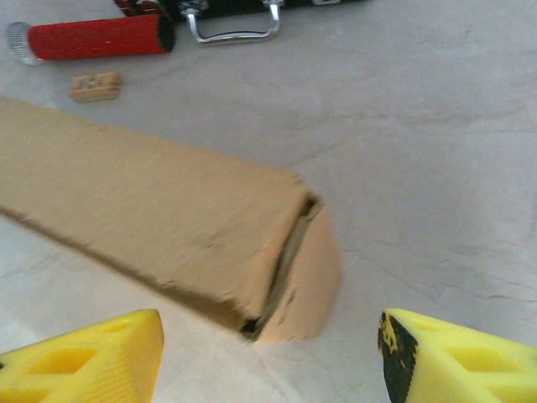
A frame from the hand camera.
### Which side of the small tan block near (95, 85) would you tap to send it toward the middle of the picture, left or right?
left

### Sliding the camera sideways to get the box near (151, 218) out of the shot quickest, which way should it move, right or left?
right

